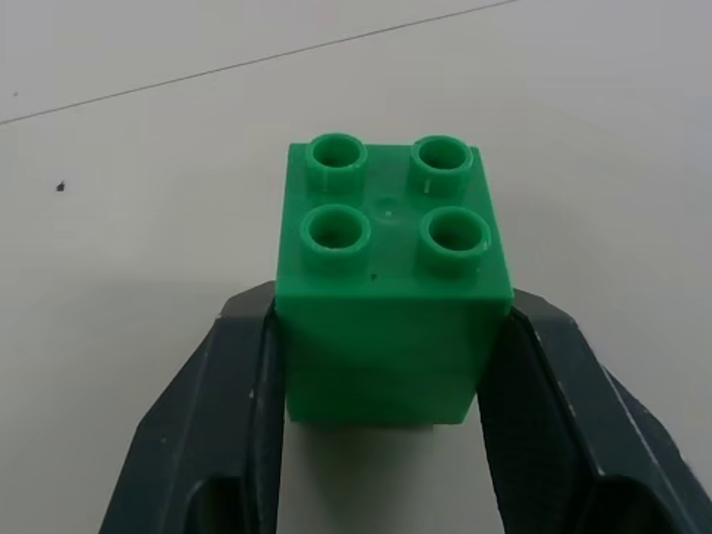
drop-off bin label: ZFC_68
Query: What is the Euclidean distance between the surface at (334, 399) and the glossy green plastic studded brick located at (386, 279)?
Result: 2.9 centimeters
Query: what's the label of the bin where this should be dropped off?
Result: ZFC_68
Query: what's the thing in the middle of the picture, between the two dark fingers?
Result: a green toy brick
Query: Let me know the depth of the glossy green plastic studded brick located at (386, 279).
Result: 7.8 centimeters
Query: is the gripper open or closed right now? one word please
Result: closed
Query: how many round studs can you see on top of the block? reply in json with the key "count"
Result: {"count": 4}
